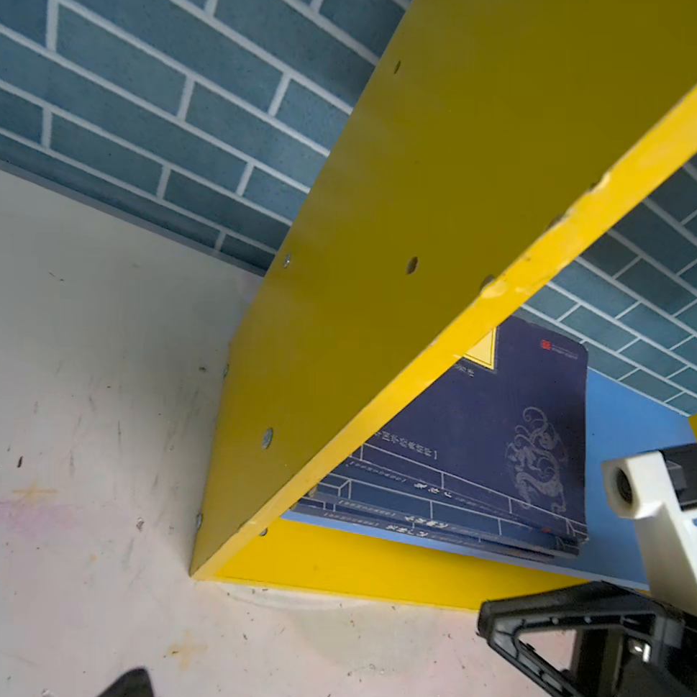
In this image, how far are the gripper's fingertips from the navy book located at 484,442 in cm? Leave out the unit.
19.4

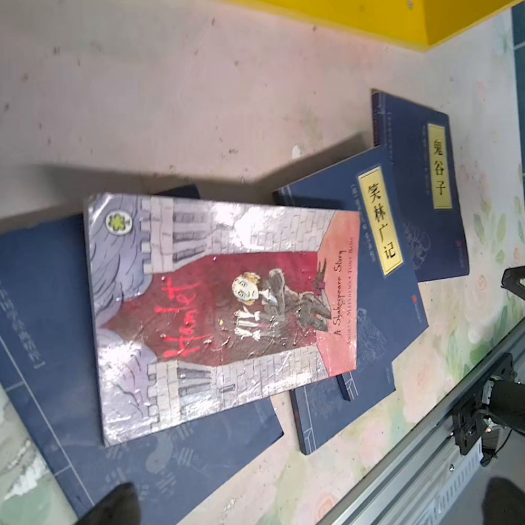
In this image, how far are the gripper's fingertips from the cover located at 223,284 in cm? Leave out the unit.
15.7

